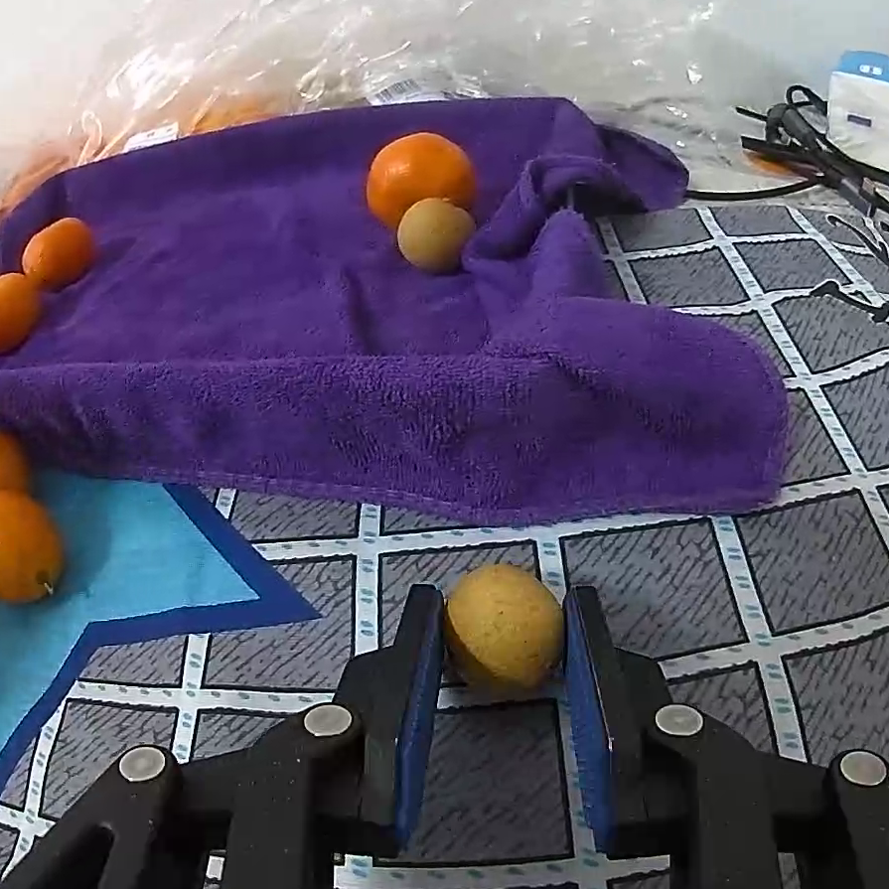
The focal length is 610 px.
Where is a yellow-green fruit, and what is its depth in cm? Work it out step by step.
Location: (504, 617)
Edges: (504, 564), (504, 686)
Apparent size = 686 − 564 = 122 px
Real size ≈ 2.3 cm
Depth = focal length × real size / apparent size = 610 × 2.3 / 122 = 11.5 cm
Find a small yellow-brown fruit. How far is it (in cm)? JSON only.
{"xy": [432, 231], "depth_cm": 19.8}
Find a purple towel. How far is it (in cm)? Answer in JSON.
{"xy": [250, 335], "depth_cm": 19.6}
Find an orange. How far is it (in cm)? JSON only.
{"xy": [421, 164], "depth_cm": 20.7}
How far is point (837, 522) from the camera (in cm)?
13.4
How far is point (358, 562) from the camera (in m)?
0.141
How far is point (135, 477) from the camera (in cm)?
16.0
